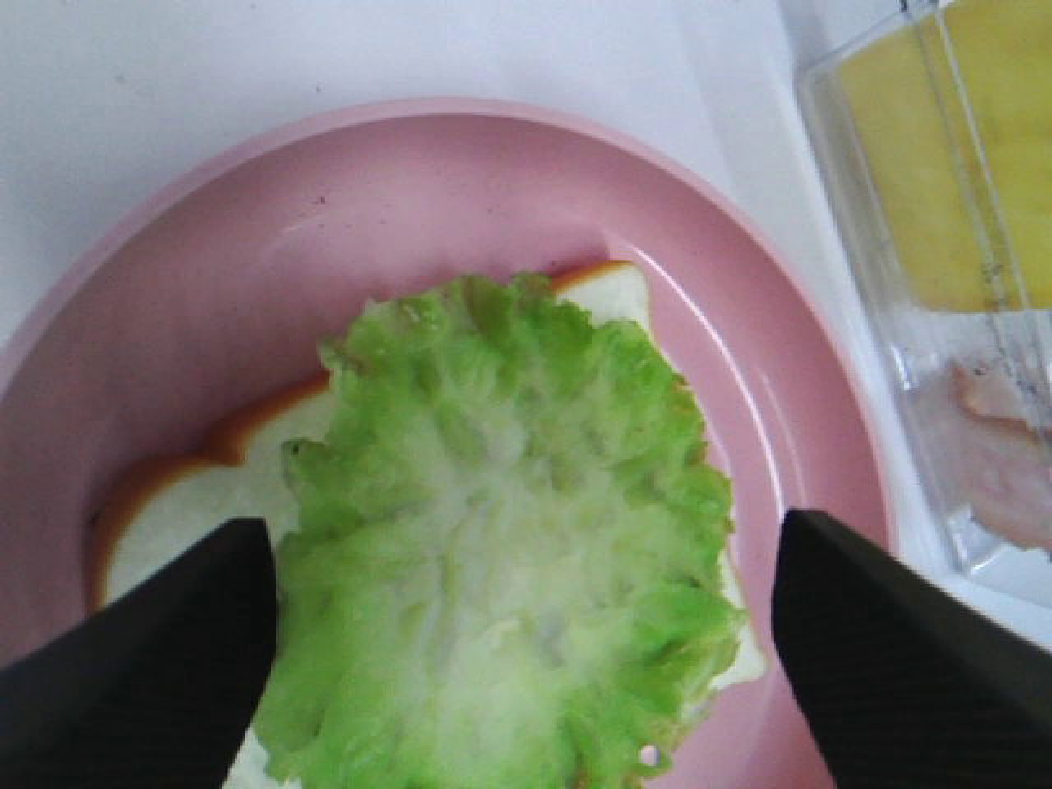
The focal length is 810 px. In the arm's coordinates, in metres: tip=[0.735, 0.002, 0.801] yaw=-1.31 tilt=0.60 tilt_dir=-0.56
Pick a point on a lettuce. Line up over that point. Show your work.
Lettuce: pixel (510, 617)
Spot straight below the gripper: (423, 526)
Offset right in the picture ~ 0.020 m
Offset up in the picture ~ -0.020 m
Picture right, in the arm's axes = (cos(yaw), sin(yaw)) = (cos(-1.31), sin(-1.31)) = (0.258, -0.966)
Picture up, in the arm's axes = (-sin(yaw), cos(yaw)) = (0.966, 0.258)
Move = offset right * picture right + offset up * picture up = 0.020 * (0.258, -0.966) + (-0.020) * (0.966, 0.258) = (-0.014, -0.024) m
Goal = tip + move = (0.735, 0.002) + (-0.014, -0.024) = (0.721, -0.022) m
Length of the move = sqrt((-0.014)**2 + (-0.024)**2) = 0.028 m
Lined up already (within 0.02 m)? 0.028 >= 0.02, so no
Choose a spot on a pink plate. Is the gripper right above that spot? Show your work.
Pink plate: pixel (203, 303)
Spot straight below the gripper: (423, 526)
Offset right in the picture ~ -0.038 m
Offset up in the picture ~ 0.042 m
Picture right, in the arm's axes = (cos(yaw), sin(yaw)) = (cos(-1.31), sin(-1.31)) = (0.258, -0.966)
Picture up, in the arm's axes = (-sin(yaw), cos(yaw)) = (0.966, 0.258)
Move = offset right * picture right + offset up * picture up = -0.038 * (0.258, -0.966) + 0.042 * (0.966, 0.258) = (0.031, 0.048) m
Goal = tip + move = (0.735, 0.002) + (0.031, 0.048) = (0.766, 0.050) m
Length of the move = sqrt(0.031**2 + 0.048**2) = 0.057 m
Lined up (within 0.02 m)? 0.057 >= 0.02, so no
